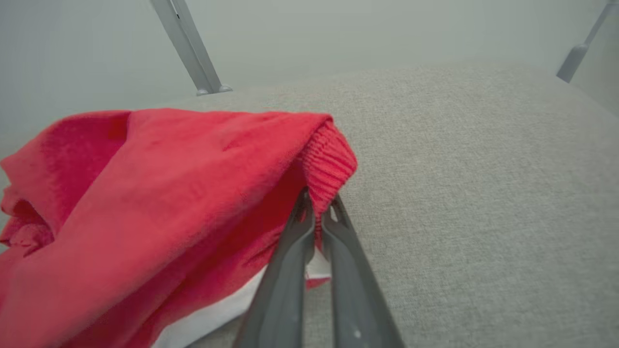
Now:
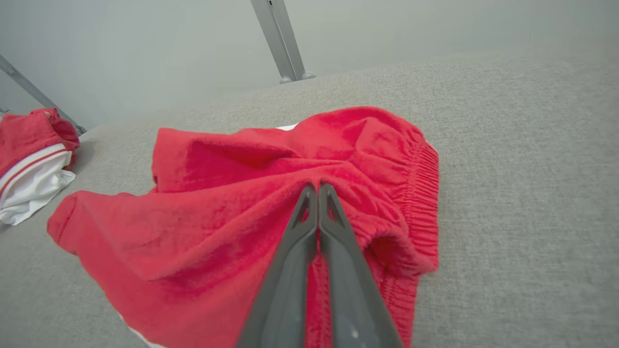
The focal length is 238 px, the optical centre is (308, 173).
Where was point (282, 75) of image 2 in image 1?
[198, 88]
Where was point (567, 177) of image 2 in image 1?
[372, 175]
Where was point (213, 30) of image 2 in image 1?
[118, 40]
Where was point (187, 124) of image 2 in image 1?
hidden
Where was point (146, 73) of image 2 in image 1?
[43, 83]
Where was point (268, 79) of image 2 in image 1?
[183, 90]
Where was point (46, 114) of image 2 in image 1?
out of view
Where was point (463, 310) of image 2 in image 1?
hidden
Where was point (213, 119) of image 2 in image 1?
hidden
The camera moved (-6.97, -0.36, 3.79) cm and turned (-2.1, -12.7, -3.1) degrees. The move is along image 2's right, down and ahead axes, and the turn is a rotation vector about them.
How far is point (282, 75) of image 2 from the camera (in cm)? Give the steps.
In image 1: (198, 88)
Lens distortion: small
Without the rotation = (198, 88) rotated by (2.1, 12.7, 3.1) degrees = (260, 80)
Shift in x = 260 - 282 = -22 px
Pixels from centre = 260 - 308 = -48 px
Depth = (focal length × move right - pixels from centre × move ahead) / shift = (238 × (-6.97) - (-48) × 3.79) / (-22) = (-1658.86 - (-181.92)) / (-22) = -1476.94 / (-22) = 67.1 cm
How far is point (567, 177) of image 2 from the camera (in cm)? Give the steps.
In image 1: (372, 175)
Lens distortion: too large to triangulate
Depth by eye ≈ 14.6 cm
